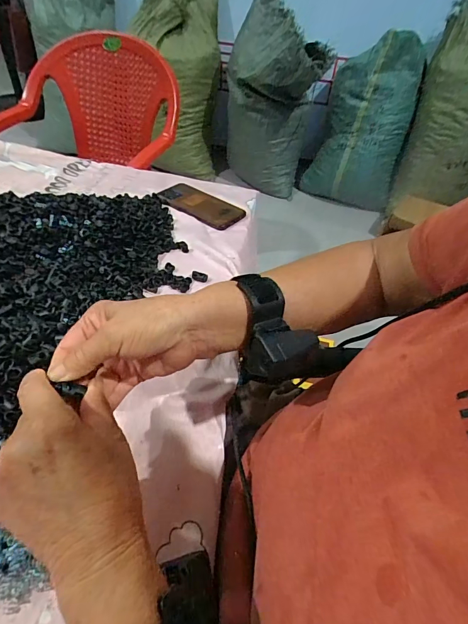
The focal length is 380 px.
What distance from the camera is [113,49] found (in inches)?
38.91

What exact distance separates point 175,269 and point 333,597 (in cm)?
43.1

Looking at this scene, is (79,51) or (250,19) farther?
(250,19)

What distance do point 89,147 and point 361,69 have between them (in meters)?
1.16

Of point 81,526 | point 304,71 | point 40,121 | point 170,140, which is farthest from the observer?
point 40,121

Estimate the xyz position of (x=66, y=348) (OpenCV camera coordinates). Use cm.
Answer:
(-13.4, 2.9, 30.2)

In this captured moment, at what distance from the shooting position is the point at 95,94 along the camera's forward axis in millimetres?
1055

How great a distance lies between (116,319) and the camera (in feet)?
0.95

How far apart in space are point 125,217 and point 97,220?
0.04 meters

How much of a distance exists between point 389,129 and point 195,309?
1.65m

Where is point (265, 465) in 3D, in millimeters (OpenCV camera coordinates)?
(27, 128, 316)

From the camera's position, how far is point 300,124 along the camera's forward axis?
5.601 feet

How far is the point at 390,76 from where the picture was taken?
151.6cm

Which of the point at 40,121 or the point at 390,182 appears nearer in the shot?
the point at 390,182

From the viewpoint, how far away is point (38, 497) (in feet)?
0.71

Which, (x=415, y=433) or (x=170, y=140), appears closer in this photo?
(x=415, y=433)

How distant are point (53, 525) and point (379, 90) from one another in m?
1.81

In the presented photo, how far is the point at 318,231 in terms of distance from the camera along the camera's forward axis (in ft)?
5.50

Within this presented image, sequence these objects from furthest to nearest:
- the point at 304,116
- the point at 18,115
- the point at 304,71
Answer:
the point at 304,116
the point at 304,71
the point at 18,115

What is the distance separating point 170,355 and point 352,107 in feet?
5.57

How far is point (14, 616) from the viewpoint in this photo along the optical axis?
26.7cm

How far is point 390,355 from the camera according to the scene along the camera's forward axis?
28.2 centimetres

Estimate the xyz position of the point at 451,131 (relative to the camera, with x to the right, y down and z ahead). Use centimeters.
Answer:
(89.0, -73.8, 154.8)
